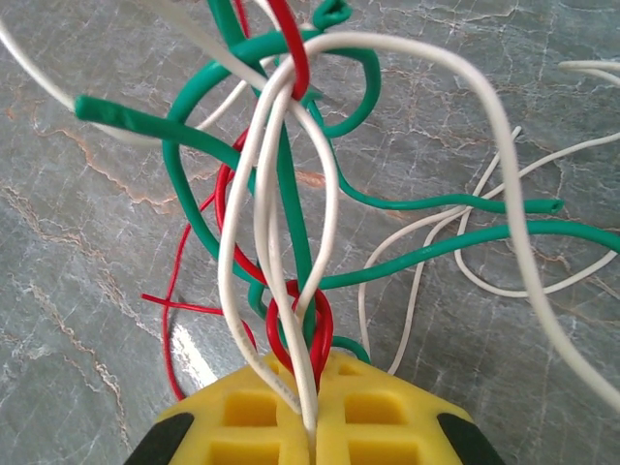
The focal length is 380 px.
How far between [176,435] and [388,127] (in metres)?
0.125

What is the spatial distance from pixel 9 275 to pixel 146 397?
0.102 m

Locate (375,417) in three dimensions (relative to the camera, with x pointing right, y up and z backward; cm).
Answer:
(1.2, -3.6, -7.2)

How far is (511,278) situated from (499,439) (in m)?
0.046

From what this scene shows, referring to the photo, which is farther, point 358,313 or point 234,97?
point 234,97

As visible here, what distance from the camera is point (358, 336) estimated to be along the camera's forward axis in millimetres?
125

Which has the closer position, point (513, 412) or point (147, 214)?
point (513, 412)

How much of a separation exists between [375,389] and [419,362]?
52 mm

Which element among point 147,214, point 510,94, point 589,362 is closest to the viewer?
point 589,362

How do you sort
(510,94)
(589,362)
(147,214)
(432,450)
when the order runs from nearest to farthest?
1. (432,450)
2. (589,362)
3. (510,94)
4. (147,214)

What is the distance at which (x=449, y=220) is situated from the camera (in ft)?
0.423

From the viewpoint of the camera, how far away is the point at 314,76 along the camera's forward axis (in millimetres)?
166

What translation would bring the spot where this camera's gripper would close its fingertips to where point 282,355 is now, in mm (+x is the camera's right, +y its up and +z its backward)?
(-6, 12, 24)

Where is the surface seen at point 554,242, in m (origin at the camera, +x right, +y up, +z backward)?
(0.075, -0.004, -0.117)

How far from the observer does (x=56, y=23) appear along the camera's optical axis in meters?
0.242

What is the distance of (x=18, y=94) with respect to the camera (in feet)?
0.747

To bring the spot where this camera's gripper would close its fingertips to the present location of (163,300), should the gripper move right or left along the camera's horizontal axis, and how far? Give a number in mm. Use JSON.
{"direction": "left", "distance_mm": 60}

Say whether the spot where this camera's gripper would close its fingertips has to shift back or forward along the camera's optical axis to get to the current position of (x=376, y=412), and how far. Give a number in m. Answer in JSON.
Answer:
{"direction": "back", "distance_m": 0.022}

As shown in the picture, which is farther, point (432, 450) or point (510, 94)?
point (510, 94)

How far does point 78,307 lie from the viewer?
16.1 cm

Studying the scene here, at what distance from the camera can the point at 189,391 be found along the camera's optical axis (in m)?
0.135

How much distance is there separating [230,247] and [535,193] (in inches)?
4.40

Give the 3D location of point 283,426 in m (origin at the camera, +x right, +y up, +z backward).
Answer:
(-0.005, -0.032, -0.060)

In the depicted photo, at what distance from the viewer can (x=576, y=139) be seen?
126mm

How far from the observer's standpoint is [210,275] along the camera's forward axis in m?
0.148

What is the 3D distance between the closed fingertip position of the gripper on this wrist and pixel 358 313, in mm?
37

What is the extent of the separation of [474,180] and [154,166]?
13.8 centimetres
